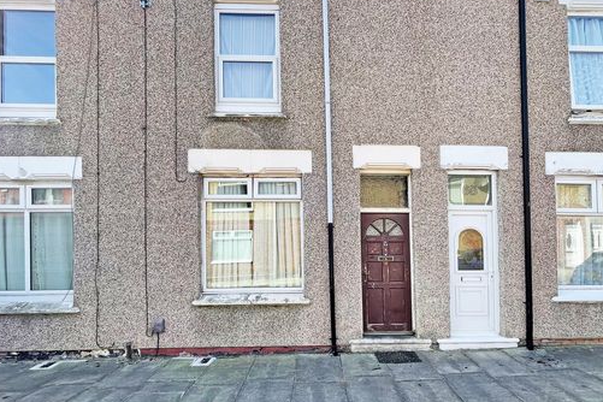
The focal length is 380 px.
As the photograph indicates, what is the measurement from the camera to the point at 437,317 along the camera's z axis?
582cm

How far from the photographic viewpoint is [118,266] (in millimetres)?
6047

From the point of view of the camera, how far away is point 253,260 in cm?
620

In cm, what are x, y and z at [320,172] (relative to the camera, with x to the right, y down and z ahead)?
(31, -44, 591)

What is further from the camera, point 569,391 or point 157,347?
point 157,347

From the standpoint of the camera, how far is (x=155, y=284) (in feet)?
19.7

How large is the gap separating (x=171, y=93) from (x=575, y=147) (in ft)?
21.0

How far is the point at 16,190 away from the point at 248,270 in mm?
3682

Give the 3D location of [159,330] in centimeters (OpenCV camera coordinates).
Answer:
(-206, 189, 597)

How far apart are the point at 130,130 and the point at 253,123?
6.09 feet

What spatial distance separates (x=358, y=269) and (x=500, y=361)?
234cm

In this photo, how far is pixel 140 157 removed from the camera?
6.05 metres

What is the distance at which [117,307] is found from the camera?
604 cm

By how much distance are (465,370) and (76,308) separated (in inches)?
219

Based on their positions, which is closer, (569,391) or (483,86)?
(569,391)

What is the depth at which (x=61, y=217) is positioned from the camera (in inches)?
247

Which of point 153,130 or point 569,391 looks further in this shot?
point 153,130

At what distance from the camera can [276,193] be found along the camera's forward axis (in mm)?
6129

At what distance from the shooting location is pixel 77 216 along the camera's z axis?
6.08 m

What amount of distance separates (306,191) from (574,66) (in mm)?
4904

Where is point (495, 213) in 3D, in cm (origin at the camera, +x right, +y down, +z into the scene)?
(309, 20, 589)
